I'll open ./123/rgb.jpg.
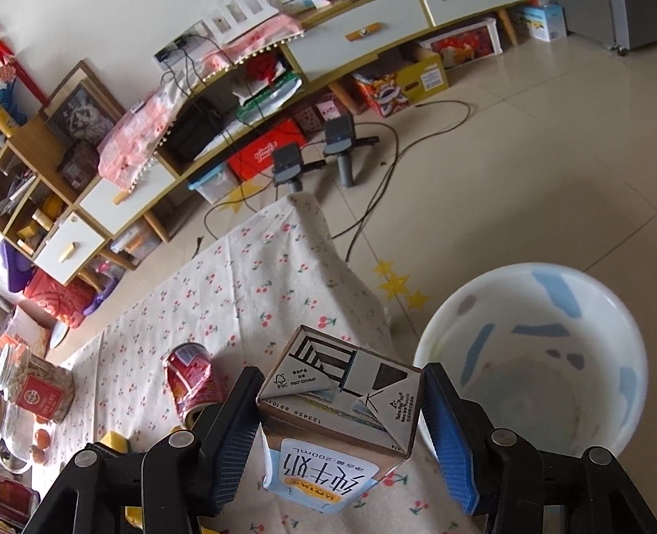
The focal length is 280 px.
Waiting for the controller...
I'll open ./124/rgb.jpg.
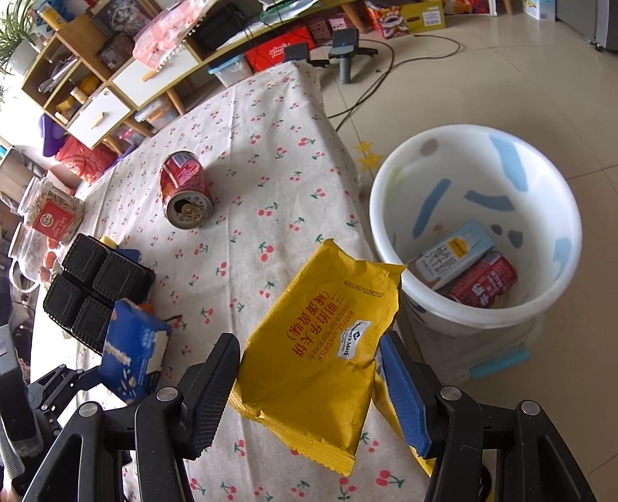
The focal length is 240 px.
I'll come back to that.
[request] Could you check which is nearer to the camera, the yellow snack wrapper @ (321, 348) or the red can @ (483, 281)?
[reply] the yellow snack wrapper
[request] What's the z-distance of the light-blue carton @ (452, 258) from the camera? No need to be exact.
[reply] roughly 320 millimeters
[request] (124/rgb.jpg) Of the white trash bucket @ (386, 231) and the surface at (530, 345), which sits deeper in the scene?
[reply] the surface at (530, 345)
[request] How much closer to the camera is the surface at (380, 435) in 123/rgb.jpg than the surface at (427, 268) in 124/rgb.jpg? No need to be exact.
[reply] 238 millimeters
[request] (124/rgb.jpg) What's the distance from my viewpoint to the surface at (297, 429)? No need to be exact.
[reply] roughly 98 millimeters
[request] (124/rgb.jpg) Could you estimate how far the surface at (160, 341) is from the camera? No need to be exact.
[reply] roughly 217 millimeters
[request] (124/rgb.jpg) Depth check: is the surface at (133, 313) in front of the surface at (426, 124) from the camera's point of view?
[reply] yes
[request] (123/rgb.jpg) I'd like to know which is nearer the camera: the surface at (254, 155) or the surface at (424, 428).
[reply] the surface at (424, 428)
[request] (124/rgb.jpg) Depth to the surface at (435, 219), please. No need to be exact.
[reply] roughly 348 millimeters
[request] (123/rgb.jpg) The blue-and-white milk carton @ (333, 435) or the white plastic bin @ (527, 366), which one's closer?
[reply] the blue-and-white milk carton
